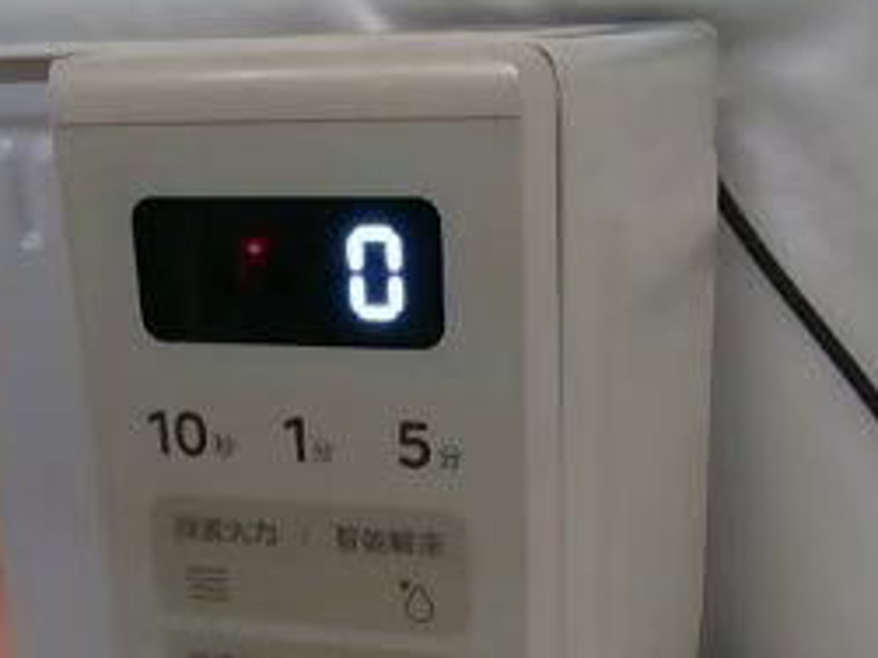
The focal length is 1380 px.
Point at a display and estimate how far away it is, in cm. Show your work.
Location: (236, 271)
Opposite edges: (136, 268), (441, 275)
Apparent span = sqrt((441 - 136)**2 + (275 - 268)**2) = 305 px
Physical span ~ 5.2 cm
Depth = focal length * physical span / apparent span = 1380 * 5.2 / 305 = 23.5 cm
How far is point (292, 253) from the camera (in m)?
0.221
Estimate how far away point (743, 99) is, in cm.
47.0
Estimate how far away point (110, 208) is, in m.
0.226
